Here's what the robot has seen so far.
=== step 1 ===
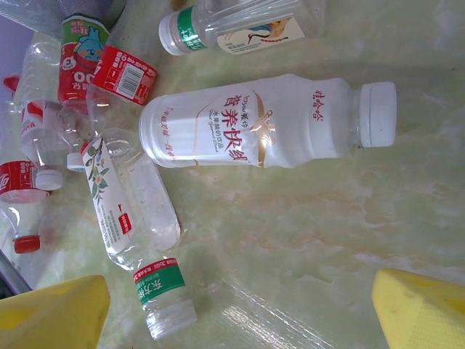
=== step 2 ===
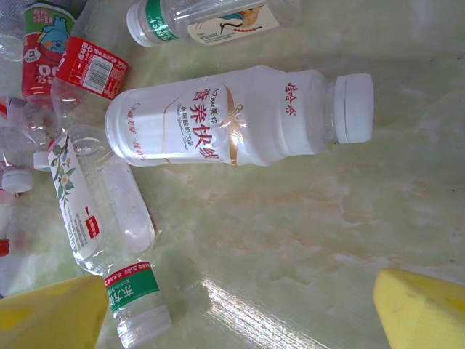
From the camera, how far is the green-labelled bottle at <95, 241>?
230mm
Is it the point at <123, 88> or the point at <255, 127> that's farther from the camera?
the point at <123, 88>
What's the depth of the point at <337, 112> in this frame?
156mm
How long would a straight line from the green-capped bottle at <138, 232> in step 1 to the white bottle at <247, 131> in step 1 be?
137mm
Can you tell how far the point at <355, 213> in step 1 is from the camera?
209mm
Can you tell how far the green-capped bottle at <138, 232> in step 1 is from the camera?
251mm
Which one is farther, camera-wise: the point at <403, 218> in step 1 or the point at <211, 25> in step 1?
the point at <211, 25> in step 1
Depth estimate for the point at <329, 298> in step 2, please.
194mm
